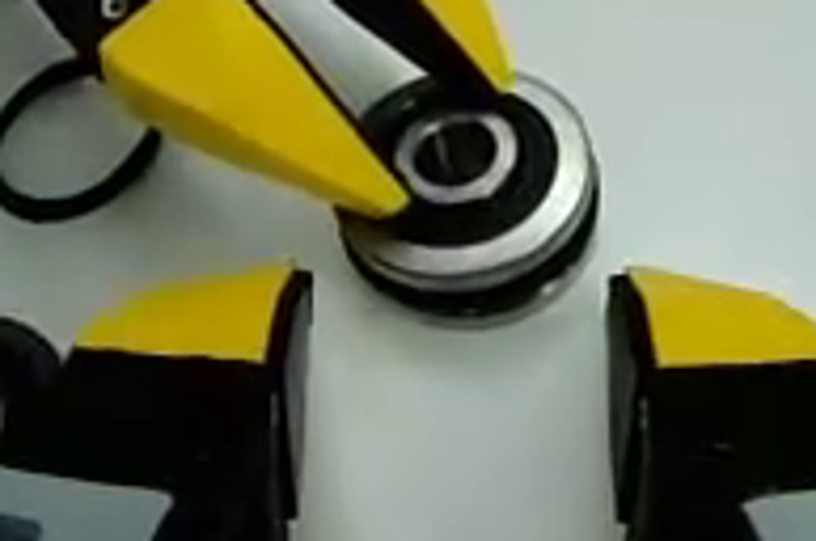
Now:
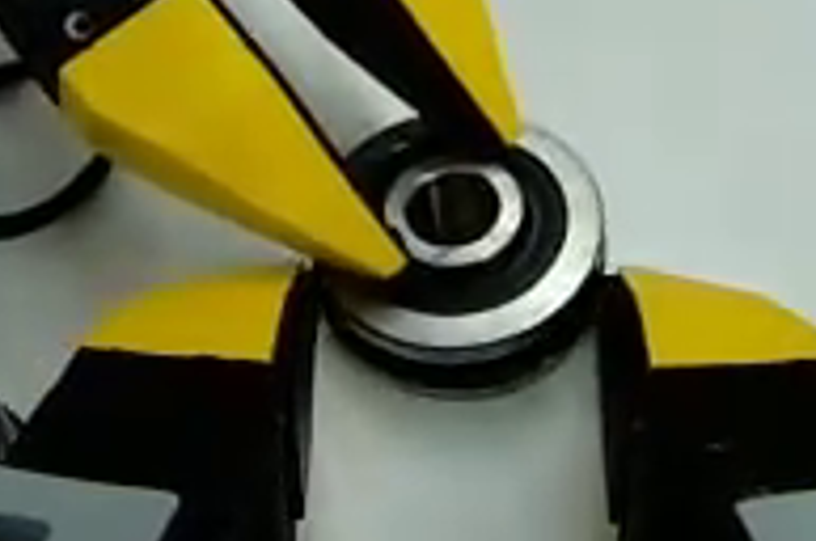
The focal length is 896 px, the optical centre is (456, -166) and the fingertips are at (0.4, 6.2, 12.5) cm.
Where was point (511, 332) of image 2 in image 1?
[512, 257]
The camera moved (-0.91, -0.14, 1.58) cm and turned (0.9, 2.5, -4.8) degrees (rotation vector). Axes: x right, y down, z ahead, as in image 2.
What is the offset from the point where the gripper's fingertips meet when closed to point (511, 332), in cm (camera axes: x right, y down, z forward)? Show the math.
Same point in image 1: (512, 257)
Lens distortion: noticeable, but triangulation still works here
With the camera's turn undone = (512, 257) rotated by (-0.9, -2.5, 4.8) degrees = (437, 276)
Shift in x = 437 - 511 = -74 px
Pixels from centre = 437 - 456 = -19 px
Depth = (focal length * move right - pixels from centre * move ahead) / shift = (896 * (-0.91) - (-19) * 1.58) / (-74) = (-815.36 - (-30.02)) / (-74) = -785.34 / (-74) = 10.6 cm
Right of the camera: about 0.7 cm
Down from the camera: about 6.6 cm
Offset = (right, down, depth) - fingertips = (0.7, 6.6, 10.6) - (0.4, 6.2, 12.5) = (0.3, 0.4, -1.9) cm
Between the fingers? yes
